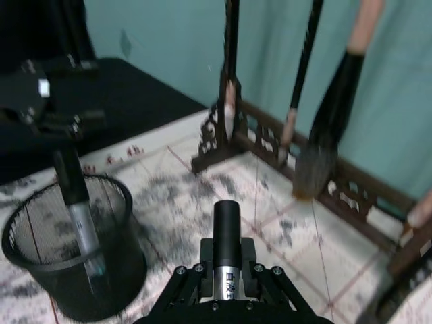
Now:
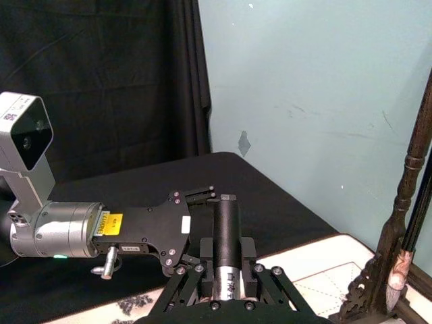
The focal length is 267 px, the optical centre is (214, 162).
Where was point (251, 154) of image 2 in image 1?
[135, 55]
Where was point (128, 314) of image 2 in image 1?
[11, 194]
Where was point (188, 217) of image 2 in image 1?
[45, 80]
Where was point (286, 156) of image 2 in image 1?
[163, 48]
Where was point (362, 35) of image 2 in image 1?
out of view
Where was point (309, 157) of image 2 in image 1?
[181, 45]
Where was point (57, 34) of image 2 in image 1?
out of view
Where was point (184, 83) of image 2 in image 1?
out of view
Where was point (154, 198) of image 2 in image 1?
hidden
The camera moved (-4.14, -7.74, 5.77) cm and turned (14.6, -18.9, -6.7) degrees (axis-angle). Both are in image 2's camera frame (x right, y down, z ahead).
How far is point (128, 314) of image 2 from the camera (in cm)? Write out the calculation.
In image 1: (11, 194)
Lens distortion: small
Without the rotation = (11, 194) rotated by (-14.6, 18.9, 6.7) degrees = (114, 238)
Shift in y = 238 − 314 = -76 px
Pixels from centre = 238 − 162 = 76 px
Depth = (focal length × move down − pixels from centre × move ahead) / shift = (267 × (-7.74) − 76 × 5.77) / (-76) = (-2066.58 − 438.52) / (-76) = -2505.1 / (-76) = 33.0 cm
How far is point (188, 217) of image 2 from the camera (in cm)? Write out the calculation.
In image 1: (45, 80)
Lens distortion: small
Without the rotation = (45, 80) rotated by (-14.6, 18.9, 6.7) degrees = (160, 145)
Shift in y = 145 − 217 = -72 px
Pixels from centre = 145 − 162 = -17 px
Depth = (focal length × move down − pixels from centre × move ahead) / shift = (267 × (-7.74) − (-17) × 5.77) / (-72) = (-2066.58 − (-98.09)) / (-72) = -1968.49 / (-72) = 27.3 cm
